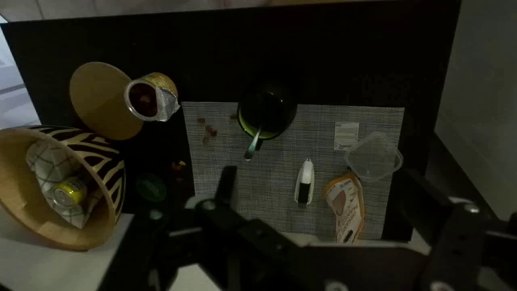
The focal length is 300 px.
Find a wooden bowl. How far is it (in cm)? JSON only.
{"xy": [22, 199], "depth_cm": 70.7}
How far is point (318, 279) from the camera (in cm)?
7.1
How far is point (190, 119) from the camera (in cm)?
65.7
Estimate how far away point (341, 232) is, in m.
0.531
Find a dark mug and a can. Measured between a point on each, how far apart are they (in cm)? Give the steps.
Dark mug: at (268, 104), depth: about 49.7 cm
Can: at (151, 91), depth: about 60.7 cm
Offset in the image plane: about 24.0 cm
Depth offset = 60.7 - 49.7 = 11.0 cm
Distance = sqrt(offset in the image plane^2 + depth offset^2) = sqrt(24.0^2 + 11.0^2) = 26.4 cm
